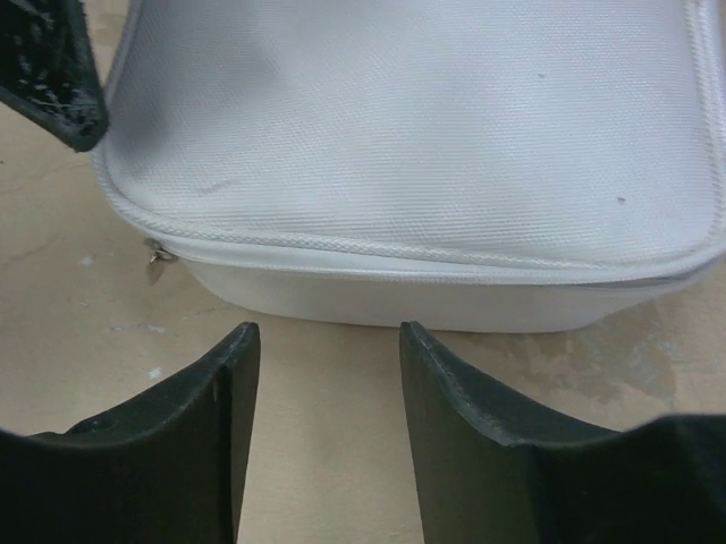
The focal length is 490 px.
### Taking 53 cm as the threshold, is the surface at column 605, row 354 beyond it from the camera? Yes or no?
no

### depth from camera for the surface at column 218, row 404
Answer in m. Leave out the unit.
0.092

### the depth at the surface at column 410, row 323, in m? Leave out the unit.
0.148

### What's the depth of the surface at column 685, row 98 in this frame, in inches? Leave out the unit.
7.0

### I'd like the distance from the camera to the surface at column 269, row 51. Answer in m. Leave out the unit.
0.178

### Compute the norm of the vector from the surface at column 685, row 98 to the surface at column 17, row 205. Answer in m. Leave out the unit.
0.311

